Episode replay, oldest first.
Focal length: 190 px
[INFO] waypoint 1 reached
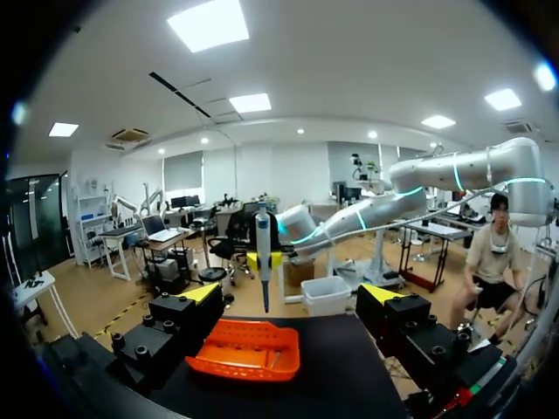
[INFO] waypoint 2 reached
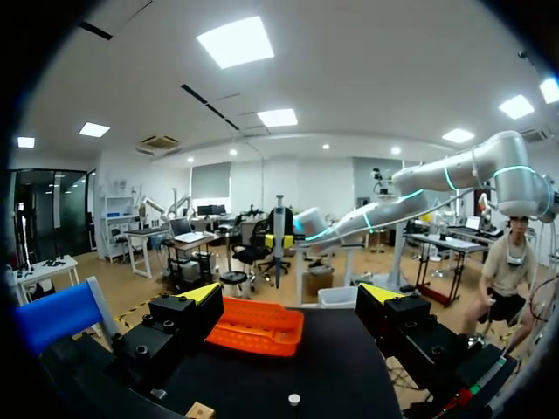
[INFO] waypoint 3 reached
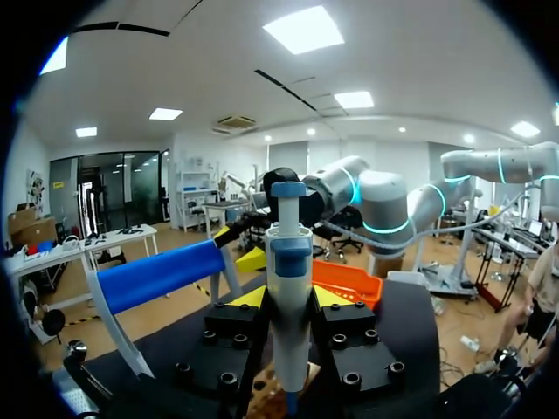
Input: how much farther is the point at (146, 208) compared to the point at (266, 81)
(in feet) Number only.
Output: 7.5
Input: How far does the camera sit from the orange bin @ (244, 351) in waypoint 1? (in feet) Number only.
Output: 1.3
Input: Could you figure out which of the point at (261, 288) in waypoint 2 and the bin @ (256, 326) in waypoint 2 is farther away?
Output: point at (261, 288) in waypoint 2
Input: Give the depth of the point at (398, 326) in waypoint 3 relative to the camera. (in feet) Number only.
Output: 1.3
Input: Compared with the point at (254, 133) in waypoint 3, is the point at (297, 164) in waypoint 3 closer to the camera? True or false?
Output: False.
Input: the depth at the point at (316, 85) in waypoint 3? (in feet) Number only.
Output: 7.3
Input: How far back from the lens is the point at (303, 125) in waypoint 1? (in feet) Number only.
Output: 11.7
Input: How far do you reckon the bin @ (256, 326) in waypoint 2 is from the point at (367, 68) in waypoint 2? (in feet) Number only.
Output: 7.7
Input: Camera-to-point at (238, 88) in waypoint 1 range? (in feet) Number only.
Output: 6.7
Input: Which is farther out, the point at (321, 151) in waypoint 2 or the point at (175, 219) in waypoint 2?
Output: point at (321, 151) in waypoint 2
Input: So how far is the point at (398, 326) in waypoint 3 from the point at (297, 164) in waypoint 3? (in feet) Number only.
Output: 19.4
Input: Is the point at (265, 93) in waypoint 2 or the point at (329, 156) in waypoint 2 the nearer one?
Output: point at (265, 93) in waypoint 2
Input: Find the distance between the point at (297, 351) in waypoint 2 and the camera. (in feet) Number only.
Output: 1.3
